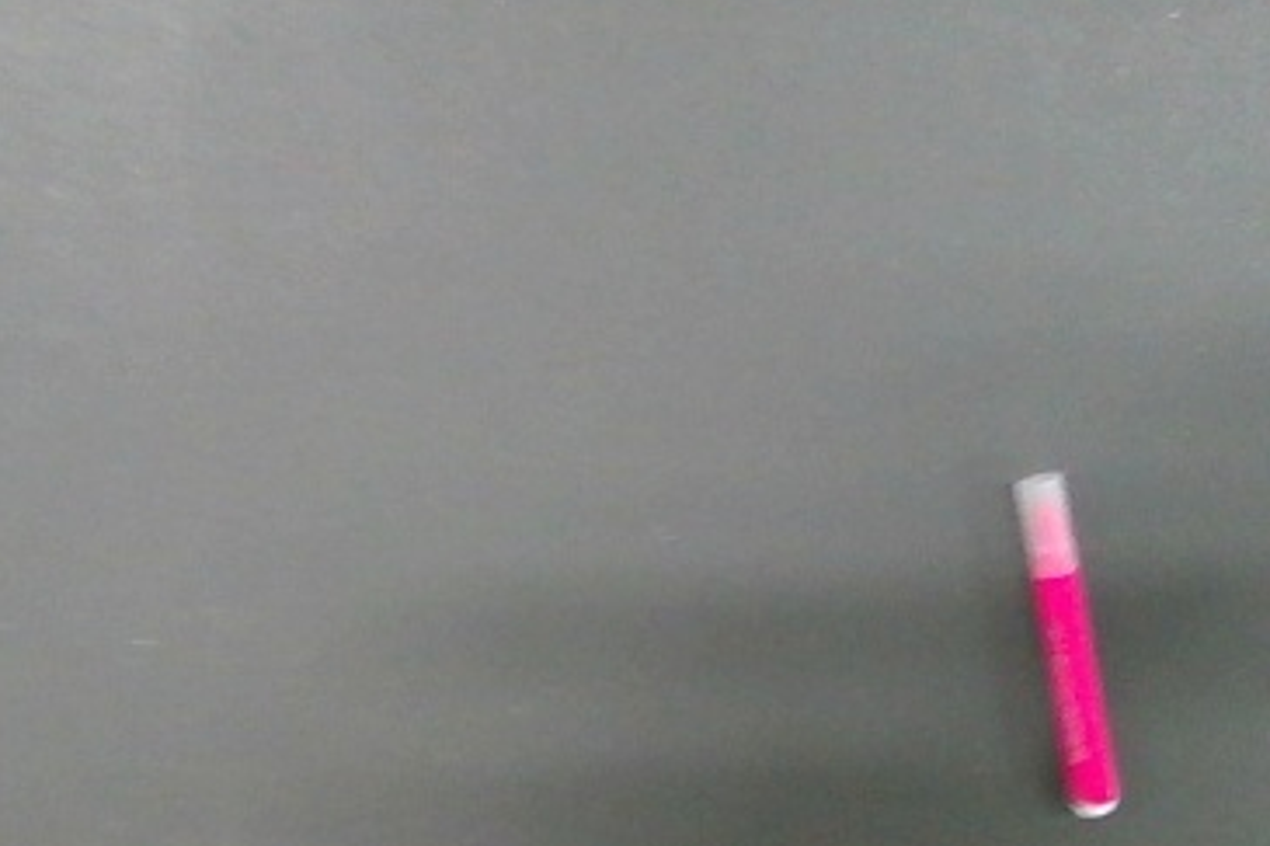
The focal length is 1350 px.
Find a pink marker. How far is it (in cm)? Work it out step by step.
Location: (1045, 513)
Endpoints: (1041, 474), (1096, 814)
Span in the image = sqrt((1096 - 1041)**2 + (814 - 474)**2) = 344 px
True span ~ 13.2 cm
Depth = focal length * true span / span in the image = 1350 * 13.2 / 344 = 51.8 cm
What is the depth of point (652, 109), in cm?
44.5
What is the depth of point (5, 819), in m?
0.496
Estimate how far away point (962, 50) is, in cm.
44.4
